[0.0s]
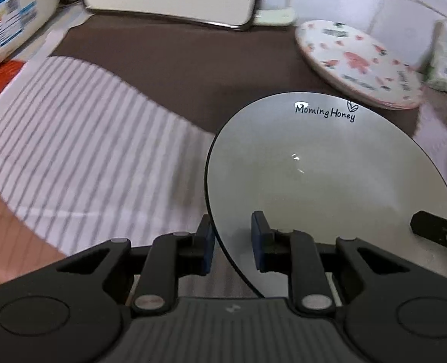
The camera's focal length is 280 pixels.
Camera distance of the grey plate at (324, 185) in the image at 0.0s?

21cm.

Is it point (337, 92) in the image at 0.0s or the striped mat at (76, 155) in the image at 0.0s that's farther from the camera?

Point (337, 92) in the image at 0.0s.

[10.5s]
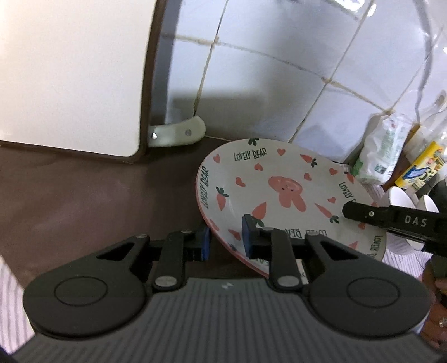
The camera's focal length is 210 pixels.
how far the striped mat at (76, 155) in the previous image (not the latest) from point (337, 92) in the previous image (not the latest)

30cm.

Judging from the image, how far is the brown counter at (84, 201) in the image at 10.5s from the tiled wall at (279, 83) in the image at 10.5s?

26cm.

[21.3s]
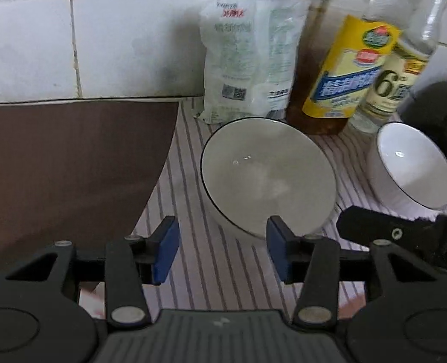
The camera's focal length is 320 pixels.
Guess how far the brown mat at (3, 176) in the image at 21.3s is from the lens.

25cm.

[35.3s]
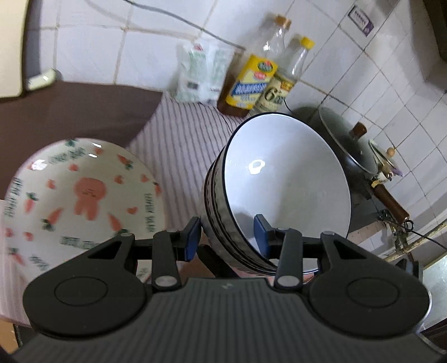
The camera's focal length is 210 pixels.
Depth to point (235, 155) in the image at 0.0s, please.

18cm.

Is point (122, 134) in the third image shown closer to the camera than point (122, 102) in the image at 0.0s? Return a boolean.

False

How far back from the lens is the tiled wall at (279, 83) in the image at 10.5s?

24cm.

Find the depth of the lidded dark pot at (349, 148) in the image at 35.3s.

46cm.

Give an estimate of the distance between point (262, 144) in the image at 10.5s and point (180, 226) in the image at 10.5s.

13cm.

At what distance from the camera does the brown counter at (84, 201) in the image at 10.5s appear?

17cm.

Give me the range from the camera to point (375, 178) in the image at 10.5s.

30cm.

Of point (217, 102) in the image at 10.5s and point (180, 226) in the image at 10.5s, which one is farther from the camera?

Point (217, 102) in the image at 10.5s.

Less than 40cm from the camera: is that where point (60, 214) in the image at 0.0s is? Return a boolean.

True

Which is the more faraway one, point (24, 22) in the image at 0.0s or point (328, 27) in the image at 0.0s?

Point (328, 27) in the image at 0.0s.

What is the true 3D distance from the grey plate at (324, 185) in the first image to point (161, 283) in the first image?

17cm.

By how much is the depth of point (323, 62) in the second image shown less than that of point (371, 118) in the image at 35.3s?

57cm.

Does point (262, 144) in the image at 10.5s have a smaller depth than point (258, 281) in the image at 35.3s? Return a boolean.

False

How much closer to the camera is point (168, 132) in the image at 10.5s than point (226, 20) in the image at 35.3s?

10cm.

